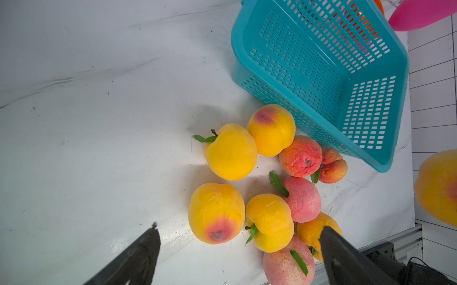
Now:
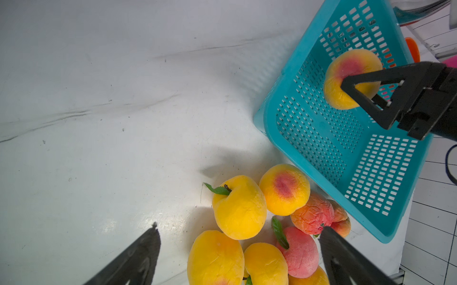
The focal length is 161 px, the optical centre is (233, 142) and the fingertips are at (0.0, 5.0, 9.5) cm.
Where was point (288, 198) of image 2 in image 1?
[272, 125]
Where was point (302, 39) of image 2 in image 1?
out of view
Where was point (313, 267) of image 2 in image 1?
[315, 206]
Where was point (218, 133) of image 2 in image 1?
[200, 92]
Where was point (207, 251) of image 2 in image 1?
[204, 193]
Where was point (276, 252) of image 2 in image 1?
[277, 197]
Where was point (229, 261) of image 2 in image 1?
[227, 199]
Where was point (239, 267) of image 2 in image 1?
[238, 204]
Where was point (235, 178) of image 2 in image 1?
[222, 127]
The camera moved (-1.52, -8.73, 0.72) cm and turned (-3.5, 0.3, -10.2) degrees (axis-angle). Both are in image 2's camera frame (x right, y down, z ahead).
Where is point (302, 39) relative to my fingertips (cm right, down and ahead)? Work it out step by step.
Same point in image 1: out of view, so can't triangulate
Depth by eye ≈ 17.4 cm
Right of the camera ≈ 7.4 cm
Down from the camera ≈ -10.5 cm
Offset = (right, down, depth) − fingertips = (7.4, -10.5, 17.4) − (0.0, 5.0, 9.5) = (7.4, -15.5, 7.9) cm
Would the fingertips close on that exact spot? no
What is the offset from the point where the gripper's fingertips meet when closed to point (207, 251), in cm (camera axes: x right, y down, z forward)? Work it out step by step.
Same point in image 1: (204, 193)
Lens distortion: small
With the camera's turn undone = (204, 193) rotated by (3.5, -0.3, 10.2) degrees = (196, 177)
Shift in y = 177 − 251 = -74 px
Pixels from centre = 177 − 142 = 35 px
Depth = (focal length × move down − pixels from centre × move ahead) / shift = (161 × (-8.73) − 35 × 0.72) / (-74) = (-1405.53 − 25.2) / (-74) = -1430.73 / (-74) = 19.3 cm
Right of the camera ≈ -3.2 cm
Down from the camera ≈ 12.3 cm
Offset = (right, down, depth) − fingertips = (-3.2, 12.3, 19.3) − (0.0, 5.0, 9.5) = (-3.2, 7.3, 9.8) cm
Would the fingertips close on that exact spot? no
